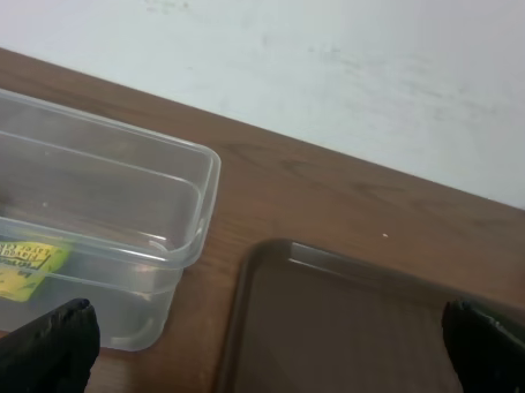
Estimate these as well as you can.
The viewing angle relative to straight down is 58 degrees.
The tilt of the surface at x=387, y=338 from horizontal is 1 degree.
